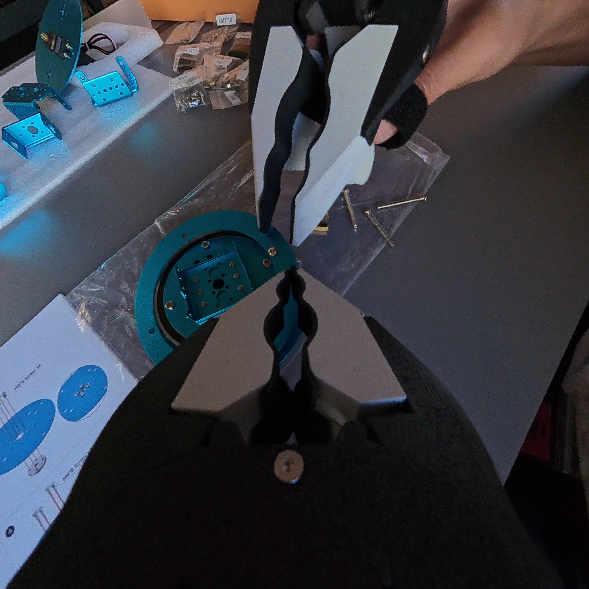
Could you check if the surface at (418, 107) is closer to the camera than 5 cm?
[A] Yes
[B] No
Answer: [B]
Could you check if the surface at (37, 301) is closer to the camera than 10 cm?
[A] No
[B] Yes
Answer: [A]
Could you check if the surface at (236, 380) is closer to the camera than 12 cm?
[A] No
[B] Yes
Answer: [B]
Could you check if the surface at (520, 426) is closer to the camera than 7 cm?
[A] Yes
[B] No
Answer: [B]
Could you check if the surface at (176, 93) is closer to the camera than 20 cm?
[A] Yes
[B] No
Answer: [B]
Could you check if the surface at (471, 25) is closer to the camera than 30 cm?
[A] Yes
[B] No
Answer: [A]
